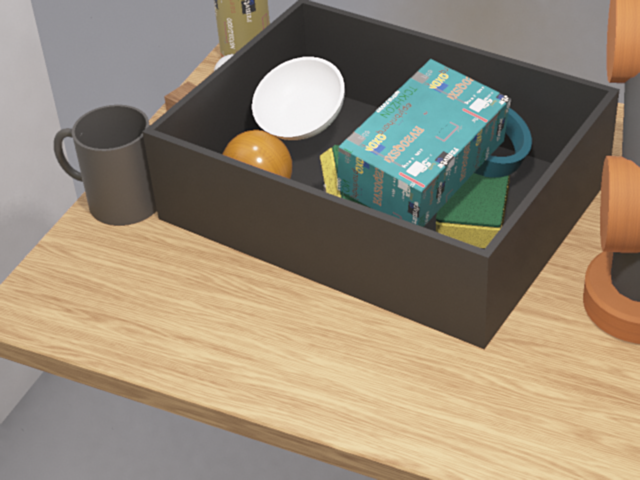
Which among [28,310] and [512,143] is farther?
[512,143]

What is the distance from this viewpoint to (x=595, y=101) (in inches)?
53.35

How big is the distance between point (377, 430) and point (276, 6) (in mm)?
1934

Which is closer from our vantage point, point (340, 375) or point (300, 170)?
point (340, 375)

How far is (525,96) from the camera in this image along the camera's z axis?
140.3 centimetres

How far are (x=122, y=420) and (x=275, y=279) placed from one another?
0.800 meters

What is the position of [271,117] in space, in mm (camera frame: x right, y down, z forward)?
(-54, -136, 1424)

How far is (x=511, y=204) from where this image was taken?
4.560 feet

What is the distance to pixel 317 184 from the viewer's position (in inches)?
56.48

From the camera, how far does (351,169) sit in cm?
125.9

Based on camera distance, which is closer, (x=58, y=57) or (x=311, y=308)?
(x=311, y=308)

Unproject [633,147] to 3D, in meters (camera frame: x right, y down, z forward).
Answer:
(0.285, -0.084, 1.164)

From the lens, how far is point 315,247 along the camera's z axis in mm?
1285

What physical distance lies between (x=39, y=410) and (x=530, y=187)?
3.290ft

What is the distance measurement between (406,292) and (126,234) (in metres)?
0.333

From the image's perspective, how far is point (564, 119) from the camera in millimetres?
1392

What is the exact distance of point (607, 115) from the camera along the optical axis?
133.2 centimetres
